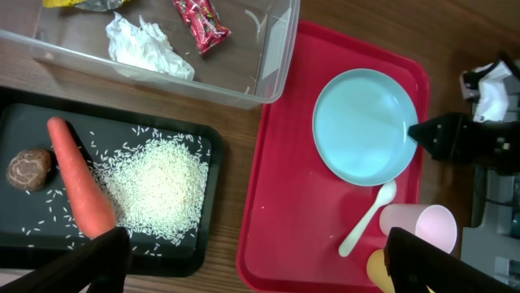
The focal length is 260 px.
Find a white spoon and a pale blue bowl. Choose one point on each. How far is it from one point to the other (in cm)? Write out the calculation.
White spoon: at (387, 192), depth ≈ 43.4 cm
Pale blue bowl: at (366, 114), depth ≈ 44.0 cm
Gap across the image ≈ 13.4 cm
Depth gap = 44.0 − 43.4 = 0.6 cm
Distance = √(gap across the image² + depth gap²) = √(13.4² + 0.6²) = 13.4 cm
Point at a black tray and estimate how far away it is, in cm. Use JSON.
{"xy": [28, 108], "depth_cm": 31.2}
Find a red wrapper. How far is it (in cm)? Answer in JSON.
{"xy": [197, 12], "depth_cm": 35.0}
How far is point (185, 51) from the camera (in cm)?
36.9
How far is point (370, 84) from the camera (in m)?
0.442
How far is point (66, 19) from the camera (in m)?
0.329
